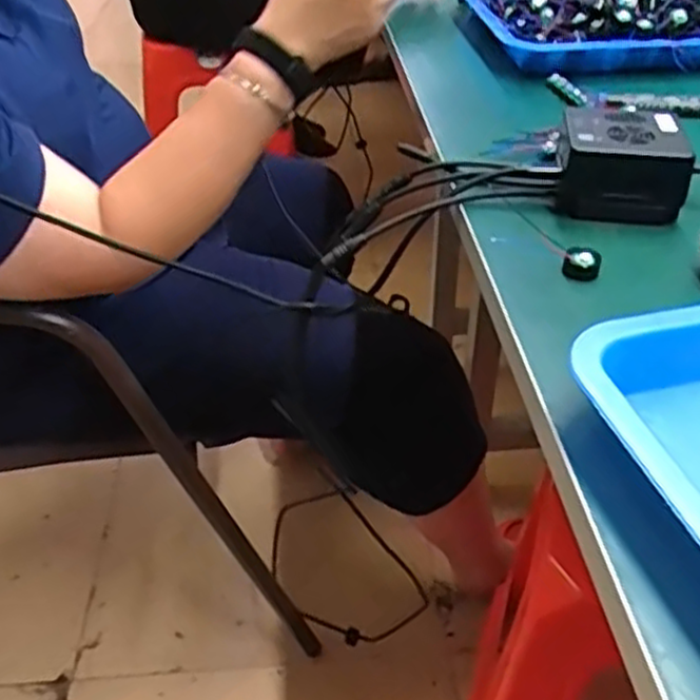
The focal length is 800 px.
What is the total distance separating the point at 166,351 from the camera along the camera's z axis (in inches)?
33.30

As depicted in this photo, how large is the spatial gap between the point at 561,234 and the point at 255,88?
0.904 feet

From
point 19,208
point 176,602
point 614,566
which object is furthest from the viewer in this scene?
point 176,602

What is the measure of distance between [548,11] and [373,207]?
1.024ft

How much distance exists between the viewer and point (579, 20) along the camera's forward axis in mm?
733

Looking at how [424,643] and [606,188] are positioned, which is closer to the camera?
[606,188]

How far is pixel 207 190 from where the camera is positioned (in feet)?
2.22

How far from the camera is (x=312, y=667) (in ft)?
3.66

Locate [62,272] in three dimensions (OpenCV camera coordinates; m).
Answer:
(-0.232, -0.063, 0.649)

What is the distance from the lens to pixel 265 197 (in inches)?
36.91

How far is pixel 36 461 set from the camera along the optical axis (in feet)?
2.96

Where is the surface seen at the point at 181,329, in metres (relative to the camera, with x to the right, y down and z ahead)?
(-0.173, -0.021, 0.823)

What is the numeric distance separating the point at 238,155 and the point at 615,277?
1.120 feet

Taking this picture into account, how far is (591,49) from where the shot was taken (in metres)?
0.73

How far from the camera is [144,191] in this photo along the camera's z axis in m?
0.64

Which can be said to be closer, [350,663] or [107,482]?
[350,663]

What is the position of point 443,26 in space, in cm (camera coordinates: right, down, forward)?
(11.7, -40.3, 99.7)

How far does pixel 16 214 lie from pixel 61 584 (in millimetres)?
844

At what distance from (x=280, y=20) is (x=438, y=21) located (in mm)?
435

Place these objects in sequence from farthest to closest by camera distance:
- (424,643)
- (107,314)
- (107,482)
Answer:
1. (107,482)
2. (424,643)
3. (107,314)

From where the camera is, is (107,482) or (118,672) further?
(107,482)

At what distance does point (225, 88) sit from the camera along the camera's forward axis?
2.074 feet

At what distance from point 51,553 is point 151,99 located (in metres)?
1.23
